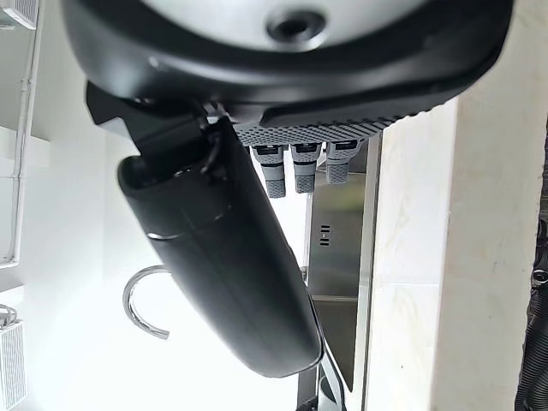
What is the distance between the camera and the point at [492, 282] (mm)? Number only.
166
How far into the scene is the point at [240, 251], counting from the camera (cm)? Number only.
6.0
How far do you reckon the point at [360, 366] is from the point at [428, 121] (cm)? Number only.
24.1
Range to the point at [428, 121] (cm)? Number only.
18.6
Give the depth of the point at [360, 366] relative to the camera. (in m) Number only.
0.267
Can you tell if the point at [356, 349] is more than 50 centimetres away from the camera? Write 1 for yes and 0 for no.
0
